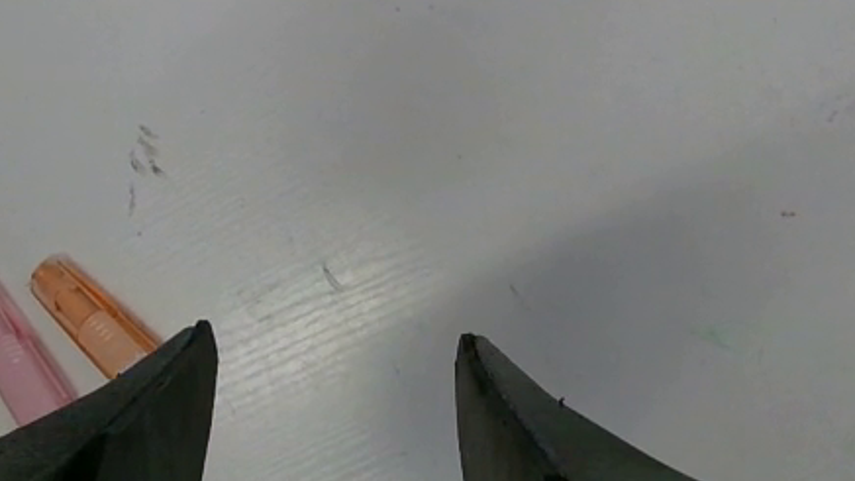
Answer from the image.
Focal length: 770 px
Which border of the frame, right or left, lies furthest from the pink pen at (26, 375)?
A: left B: right

B

Relative to the orange pen at (114, 340), is the camera's pointing error a leftward one?
A: yes B: no

B

For the pink pen at (26, 375) to come late in a sideways sweep across the picture, which side should the sweep start on, left or right?
A: left B: right

B

